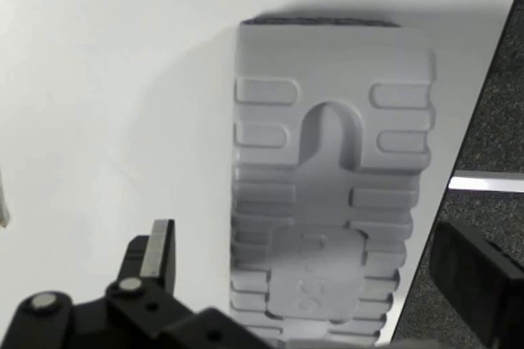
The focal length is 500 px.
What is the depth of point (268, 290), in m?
0.156
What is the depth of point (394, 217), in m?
0.142
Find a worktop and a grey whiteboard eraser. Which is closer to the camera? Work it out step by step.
Worktop: pixel (73, 125), depth ~ 19.8 cm
Grey whiteboard eraser: pixel (328, 199), depth ~ 14.2 cm
Comparison: 14.2 < 19.8
Closer to the camera: grey whiteboard eraser
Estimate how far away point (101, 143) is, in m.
0.201
